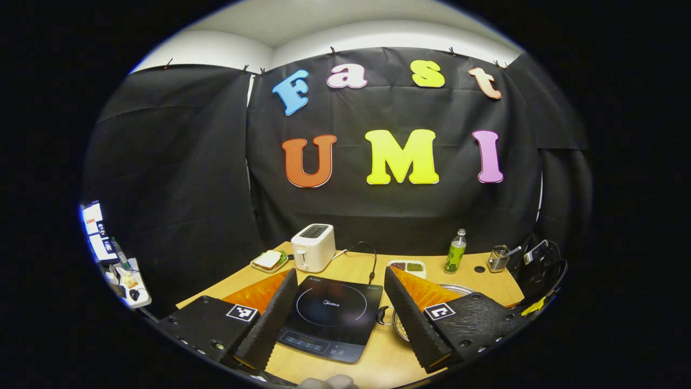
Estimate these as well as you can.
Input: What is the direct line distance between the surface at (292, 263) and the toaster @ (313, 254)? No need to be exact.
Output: 6 in
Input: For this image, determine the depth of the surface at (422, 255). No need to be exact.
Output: 30 in
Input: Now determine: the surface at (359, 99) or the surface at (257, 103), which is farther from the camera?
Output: the surface at (257, 103)
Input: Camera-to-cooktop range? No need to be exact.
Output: 13 in
